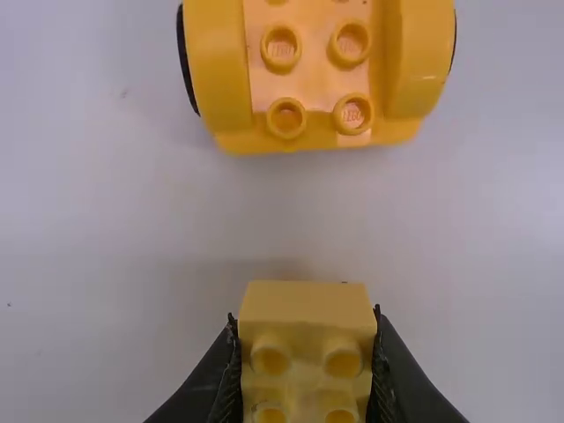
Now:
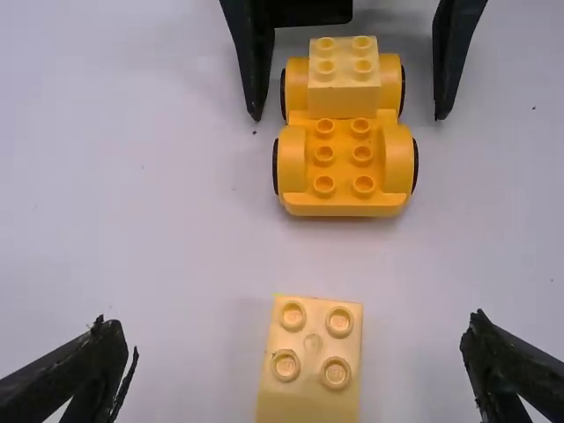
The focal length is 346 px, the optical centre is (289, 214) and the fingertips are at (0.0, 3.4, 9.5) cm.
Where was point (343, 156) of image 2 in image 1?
[315, 45]
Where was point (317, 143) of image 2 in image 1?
[264, 14]
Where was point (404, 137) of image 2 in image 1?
[437, 3]
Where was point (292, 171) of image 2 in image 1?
[221, 87]
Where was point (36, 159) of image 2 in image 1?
out of view
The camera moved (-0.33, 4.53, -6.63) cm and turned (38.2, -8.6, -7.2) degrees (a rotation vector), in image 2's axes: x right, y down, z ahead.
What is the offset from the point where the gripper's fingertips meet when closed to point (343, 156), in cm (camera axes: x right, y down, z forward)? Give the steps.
Match in image 1: (315, 45)
Lens distortion: small
Corrected for the turn = (315, 45) rotated by (-38.2, 8.6, 7.2) degrees = (371, 295)
Parallax in y = 295 - 156 = 139 px
Pixels from centre = 295 - 214 = 81 px
Depth = (focal length × move down - pixels from centre × move ahead) / parallax = (346 × 4.53 - 81 × (-6.63)) / 139 = (1567.38 - (-537.03)) / 139 = 2104.41 / 139 = 15.1 cm
Right of the camera = (x - centre x) × depth / focal length = (343 - 289) × 15.1 / 346 = 2.4 cm
Down from the camera = (y - centre y) × depth / focal length = (156 - 214) × 15.1 / 346 = -2.5 cm
Offset = (right, down, depth) - fingertips = (2.4, -2.5, 15.1) - (0.0, 3.4, 9.5) = (2.4, -5.9, 5.6) cm
Would closing now pinch that exact spot? no
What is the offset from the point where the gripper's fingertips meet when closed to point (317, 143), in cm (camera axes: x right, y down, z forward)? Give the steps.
Match in image 1: (264, 14)
Lens distortion: small
Corrected for the turn = (264, 14) rotated by (-38.2, 8.6, 7.2) degrees = (326, 265)
Parallax in y = 265 - 143 = 122 px
Pixels from centre = 265 - 214 = 51 px
Depth = (focal length × move down - pixels from centre × move ahead) / parallax = (346 × 4.53 - 51 × (-6.63)) / 122 = (1567.38 - (-338.13)) / 122 = 1905.51 / 122 = 15.6 cm
Right of the camera = (x - centre x) × depth / focal length = (317 - 289) × 15.6 / 346 = 1.3 cm
Down from the camera = (y - centre y) × depth / focal length = (143 - 214) × 15.6 / 346 = -3.2 cm
Offset = (right, down, depth) - fingertips = (1.3, -3.2, 15.6) - (0.0, 3.4, 9.5) = (1.3, -6.6, 6.1) cm
Would closing now pinch that exact spot? no
